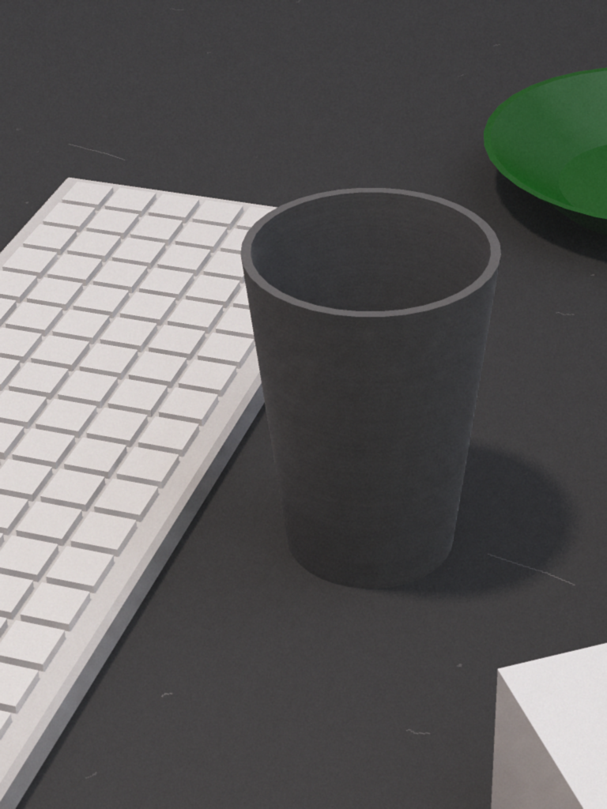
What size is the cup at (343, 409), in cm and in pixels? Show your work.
True span ≈ 12.5 cm
Edge pixels: (316, 575), (381, 188)
Span in pixels = sqrt((381 - 316)^2 + (575 - 188)^2) = 392 px
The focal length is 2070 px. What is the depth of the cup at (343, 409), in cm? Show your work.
Distance from the camera = focal length * true span / span in pixels = 2070 * 12.5 / 392 = 66.0 cm
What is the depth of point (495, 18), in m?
1.031
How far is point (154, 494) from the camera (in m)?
0.677
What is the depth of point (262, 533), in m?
0.685
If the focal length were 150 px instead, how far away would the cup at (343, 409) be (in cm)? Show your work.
Distance from the camera = focal length * true span / span in pixels = 150 * 12.5 / 392 = 4.8 cm
